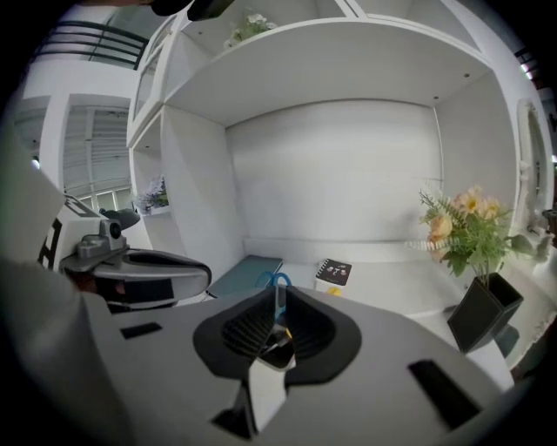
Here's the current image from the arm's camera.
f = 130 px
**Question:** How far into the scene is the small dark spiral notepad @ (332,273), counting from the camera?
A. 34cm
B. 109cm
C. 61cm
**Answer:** A

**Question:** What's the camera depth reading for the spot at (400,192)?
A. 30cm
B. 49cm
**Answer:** A

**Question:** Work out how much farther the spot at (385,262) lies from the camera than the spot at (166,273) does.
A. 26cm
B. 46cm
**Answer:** A

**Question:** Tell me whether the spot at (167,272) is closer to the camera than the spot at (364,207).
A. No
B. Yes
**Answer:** B

